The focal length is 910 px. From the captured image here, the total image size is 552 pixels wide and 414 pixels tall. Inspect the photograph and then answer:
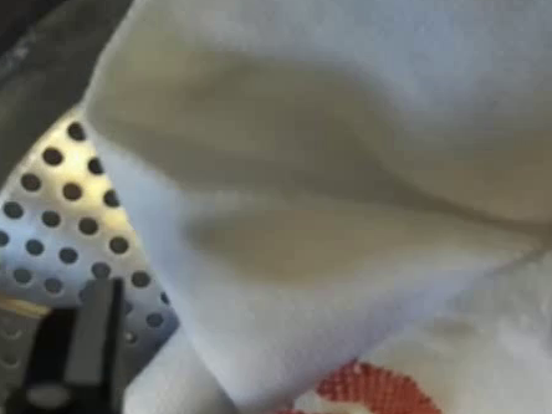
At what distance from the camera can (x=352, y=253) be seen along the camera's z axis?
0.165 metres

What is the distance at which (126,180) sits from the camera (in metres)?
0.160

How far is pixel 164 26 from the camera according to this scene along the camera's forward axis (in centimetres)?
15.9

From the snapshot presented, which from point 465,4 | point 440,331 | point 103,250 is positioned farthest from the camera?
point 103,250

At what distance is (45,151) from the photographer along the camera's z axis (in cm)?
19.1

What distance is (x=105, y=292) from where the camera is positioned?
151 mm

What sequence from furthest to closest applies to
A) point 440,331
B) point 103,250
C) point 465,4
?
point 103,250
point 440,331
point 465,4

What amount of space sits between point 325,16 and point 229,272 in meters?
0.048

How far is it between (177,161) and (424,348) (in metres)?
0.060

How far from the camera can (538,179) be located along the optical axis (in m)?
0.161

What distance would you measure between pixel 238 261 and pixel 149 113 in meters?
0.031

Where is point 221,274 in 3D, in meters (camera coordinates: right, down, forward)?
(-0.010, 0.012, 0.168)

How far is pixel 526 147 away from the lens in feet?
0.521

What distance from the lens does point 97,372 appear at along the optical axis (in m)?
0.127

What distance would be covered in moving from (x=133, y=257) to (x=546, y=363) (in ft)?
0.291

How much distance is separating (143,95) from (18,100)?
39 millimetres

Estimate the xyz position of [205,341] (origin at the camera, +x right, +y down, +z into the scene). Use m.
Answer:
(-0.014, 0.027, 0.181)

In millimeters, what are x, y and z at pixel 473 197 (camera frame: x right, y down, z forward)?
(34, -2, 164)

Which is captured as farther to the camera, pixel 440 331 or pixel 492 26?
pixel 440 331

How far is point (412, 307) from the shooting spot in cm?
17.2

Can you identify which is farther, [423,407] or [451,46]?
[423,407]

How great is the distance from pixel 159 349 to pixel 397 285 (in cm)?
7.0
